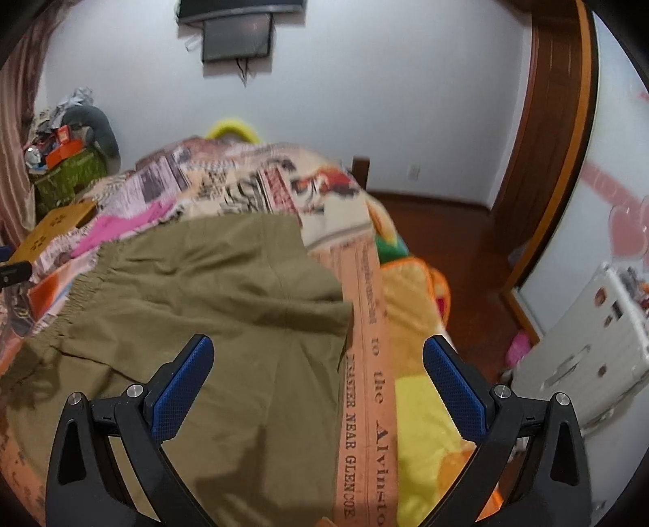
Q: Is pixel (465, 193) located more distant from the camera compared to pixel (120, 190)?
[1] Yes [2] No
A: 1
Q: which one closer to camera, pixel (317, 249) or pixel (215, 185)?
[1] pixel (215, 185) [2] pixel (317, 249)
A: 2
Q: What is the depth value of pixel (142, 358)?
[1] 10.4 cm [2] 18.5 cm
A: 2
Q: How far do you reckon pixel (138, 378) is from pixel (465, 193)?
[1] 153.8 cm [2] 228.8 cm
A: 2
